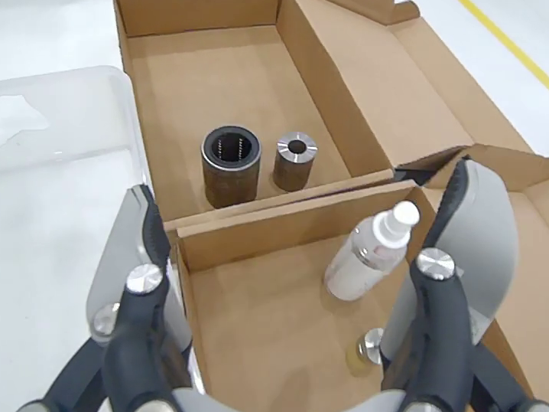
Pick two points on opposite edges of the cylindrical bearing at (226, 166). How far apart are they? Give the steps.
Actual size ≈ 4.8 cm
Edges: (202, 168), (259, 164)
Size in pixels = √((259 − 202)² + (168 − 164)²) = 57 px
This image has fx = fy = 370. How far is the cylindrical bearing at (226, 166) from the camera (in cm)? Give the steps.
Depth = focal length × actual size ÷ size in pixels = 370 × 4.8 ÷ 57 = 31.2 cm
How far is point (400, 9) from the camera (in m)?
0.589
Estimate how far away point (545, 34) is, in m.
2.046
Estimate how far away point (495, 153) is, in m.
0.351
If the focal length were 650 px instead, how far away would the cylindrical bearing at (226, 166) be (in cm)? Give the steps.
Depth = focal length × actual size ÷ size in pixels = 650 × 4.8 ÷ 57 = 54.7 cm
